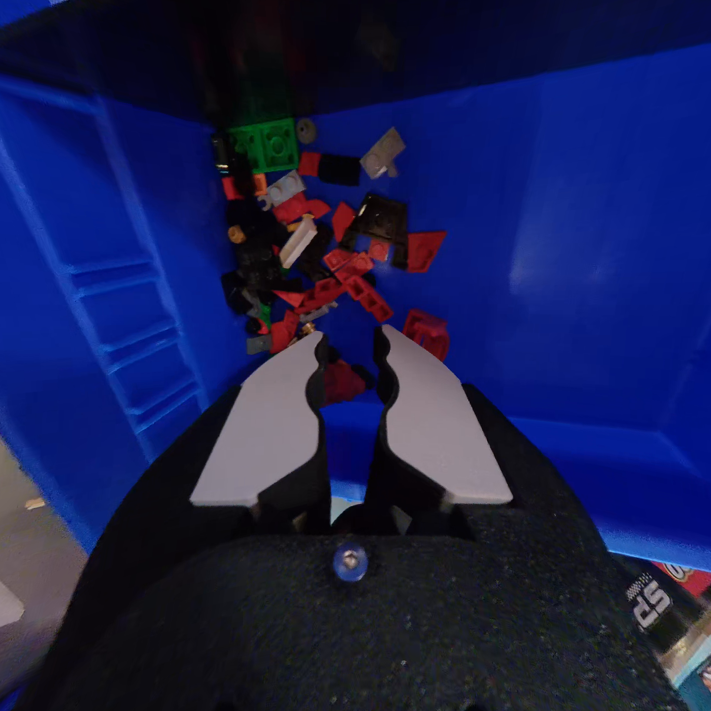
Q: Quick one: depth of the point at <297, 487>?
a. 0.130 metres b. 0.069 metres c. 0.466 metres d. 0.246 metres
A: b. 0.069 metres
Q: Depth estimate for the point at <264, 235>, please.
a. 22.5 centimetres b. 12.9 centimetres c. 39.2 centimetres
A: b. 12.9 centimetres
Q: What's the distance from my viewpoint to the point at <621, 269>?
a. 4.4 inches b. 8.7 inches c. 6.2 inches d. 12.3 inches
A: a. 4.4 inches
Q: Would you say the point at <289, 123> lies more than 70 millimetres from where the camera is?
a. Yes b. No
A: a. Yes
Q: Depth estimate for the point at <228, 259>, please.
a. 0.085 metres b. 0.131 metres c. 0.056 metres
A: b. 0.131 metres
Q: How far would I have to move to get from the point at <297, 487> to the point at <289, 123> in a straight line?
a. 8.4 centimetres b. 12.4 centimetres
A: b. 12.4 centimetres
